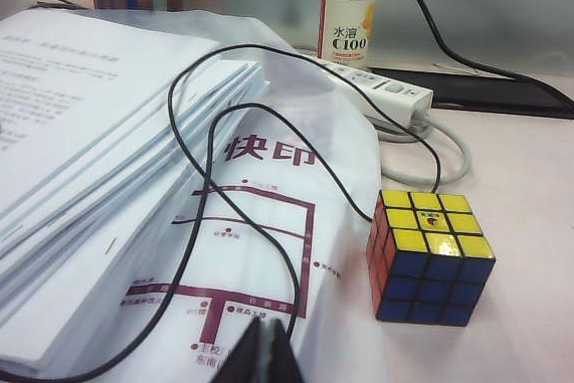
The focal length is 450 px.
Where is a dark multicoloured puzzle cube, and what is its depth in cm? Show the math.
Position in the image: (429, 254)
Edge pixels: (426, 323), (435, 194)
Size in the image = sqrt((435 - 426)**2 + (323 - 194)**2) = 129 px
Physical size ~ 7.8 cm
Distance from the camera = focal length * physical size / size in the image = 450 * 7.8 / 129 = 27.2 cm
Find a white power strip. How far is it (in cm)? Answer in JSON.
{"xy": [377, 90], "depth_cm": 46.8}
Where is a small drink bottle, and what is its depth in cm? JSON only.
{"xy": [347, 11], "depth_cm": 52.8}
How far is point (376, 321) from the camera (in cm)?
27.4
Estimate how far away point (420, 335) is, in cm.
27.3
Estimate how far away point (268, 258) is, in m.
0.273
